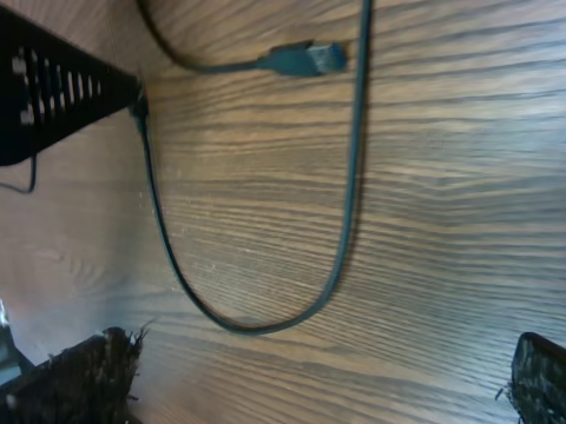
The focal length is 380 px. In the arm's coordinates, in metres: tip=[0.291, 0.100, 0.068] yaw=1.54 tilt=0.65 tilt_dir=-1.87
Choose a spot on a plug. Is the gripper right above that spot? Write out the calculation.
Plug: at (300, 59)
Where the gripper would land: (445, 254)
Gap right in the picture ≈ -0.073 m
Gap up in the picture ≈ 0.079 m
Picture right, in the arm's axes = (cos(yaw), sin(yaw)) = (cos(1.54), sin(1.54)) = (0.031, 1.000)
Picture up, in the arm's axes = (-sin(yaw), cos(yaw)) = (-1.000, 0.031)
Move = gap right * picture right + gap up * picture up = -0.073 * (0.031, 1.000) + 0.079 * (-1.000, 0.031) = (-0.081, -0.071) m
Goal = tip + move = (0.291, 0.100) + (-0.081, -0.071) = (0.210, 0.029) m
Length of the move = sqrt((-0.081)^2 + (-0.071)^2) = 0.108 m
Lined up (within 0.02 m)? 0.108 >= 0.02, so no
